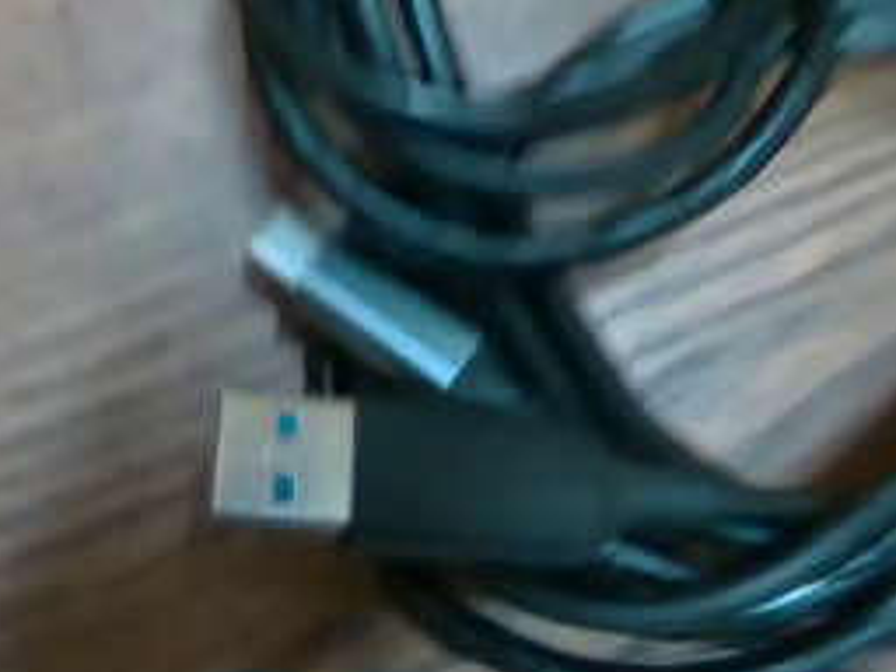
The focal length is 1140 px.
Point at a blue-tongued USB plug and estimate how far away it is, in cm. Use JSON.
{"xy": [288, 463], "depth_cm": 11.3}
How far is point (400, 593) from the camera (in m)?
0.129
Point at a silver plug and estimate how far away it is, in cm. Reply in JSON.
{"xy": [365, 306], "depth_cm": 12.6}
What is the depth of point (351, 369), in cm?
13.2
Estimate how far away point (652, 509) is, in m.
0.117
